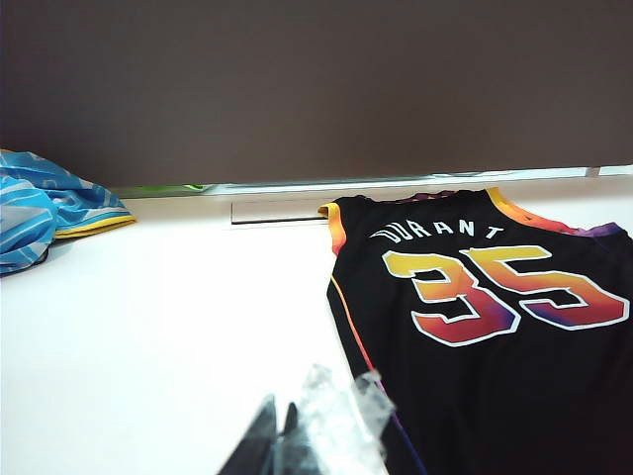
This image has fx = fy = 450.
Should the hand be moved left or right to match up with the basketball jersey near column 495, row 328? right
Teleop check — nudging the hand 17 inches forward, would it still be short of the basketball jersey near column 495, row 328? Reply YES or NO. NO
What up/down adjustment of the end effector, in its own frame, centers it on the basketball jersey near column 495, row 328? 7.4 inches down
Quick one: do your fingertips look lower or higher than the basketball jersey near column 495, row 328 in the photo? lower
